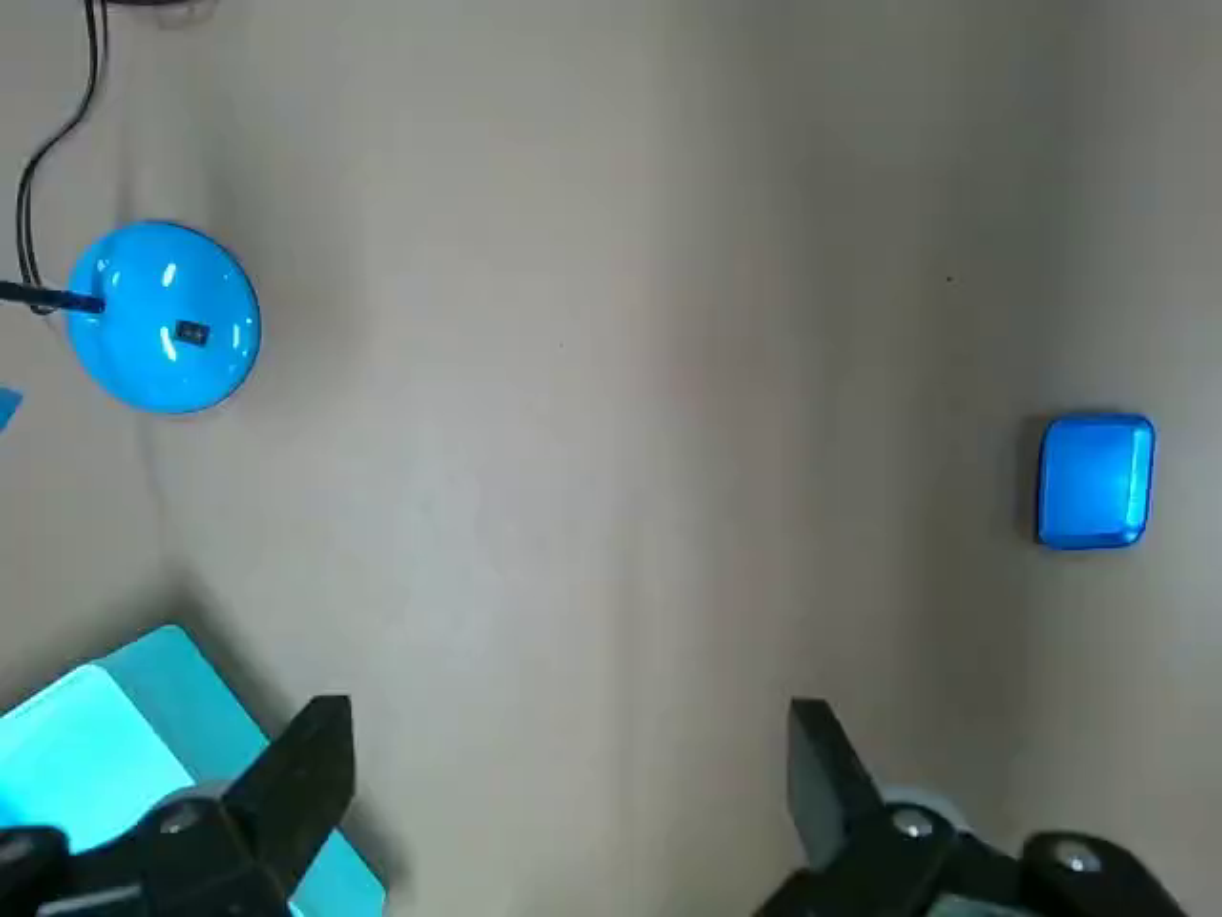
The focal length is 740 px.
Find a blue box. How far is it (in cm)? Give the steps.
Position in the image: (1096, 457)
Endpoints: (1095, 415), (1095, 547)
Size in the image = 547 − 415 = 132 px
Physical size ≈ 10.2 cm
Depth = focal length × physical size ÷ size in the image = 740 × 10.2 ÷ 132 = 57.2 cm
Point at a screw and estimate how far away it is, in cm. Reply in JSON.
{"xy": [1072, 854], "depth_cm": 8.9}
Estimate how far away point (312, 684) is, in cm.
61.5
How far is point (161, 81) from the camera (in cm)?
53.2
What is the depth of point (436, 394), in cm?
57.4
